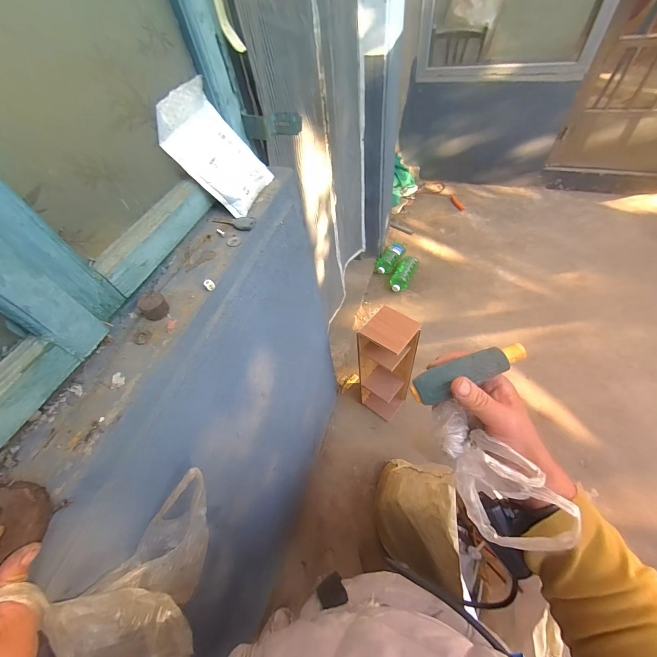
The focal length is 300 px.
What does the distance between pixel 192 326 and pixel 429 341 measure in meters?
1.377

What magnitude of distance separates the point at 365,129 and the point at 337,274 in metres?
0.647

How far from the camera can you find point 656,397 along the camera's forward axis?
129.0 centimetres

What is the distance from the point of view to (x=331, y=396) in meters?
1.315

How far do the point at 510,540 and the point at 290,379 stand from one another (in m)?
0.618

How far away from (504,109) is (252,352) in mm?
2569

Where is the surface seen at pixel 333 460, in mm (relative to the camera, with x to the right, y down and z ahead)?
(21, 563, 1278)

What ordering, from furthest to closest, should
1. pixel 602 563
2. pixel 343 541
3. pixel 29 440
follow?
pixel 343 541 > pixel 29 440 > pixel 602 563

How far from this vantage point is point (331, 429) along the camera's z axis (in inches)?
53.39

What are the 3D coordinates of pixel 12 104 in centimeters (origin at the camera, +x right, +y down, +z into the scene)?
(-30.5, -21.6, 28.9)

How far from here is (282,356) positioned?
72.5 centimetres

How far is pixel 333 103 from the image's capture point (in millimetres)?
1226

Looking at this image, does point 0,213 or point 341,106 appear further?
point 341,106

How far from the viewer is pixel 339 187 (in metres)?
1.527

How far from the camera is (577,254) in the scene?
1856 millimetres

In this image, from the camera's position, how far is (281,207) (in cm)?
57.5

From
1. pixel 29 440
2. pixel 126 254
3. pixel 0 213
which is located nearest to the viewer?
pixel 0 213

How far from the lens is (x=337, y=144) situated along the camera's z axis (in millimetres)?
1351

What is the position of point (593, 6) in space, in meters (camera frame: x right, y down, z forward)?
(1.423, -1.732, 1.613)

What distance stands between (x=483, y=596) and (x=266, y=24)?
142.7cm

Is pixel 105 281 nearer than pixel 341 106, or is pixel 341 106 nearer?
pixel 105 281

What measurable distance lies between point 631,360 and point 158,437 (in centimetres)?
187.3

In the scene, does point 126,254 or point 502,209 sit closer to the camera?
point 126,254
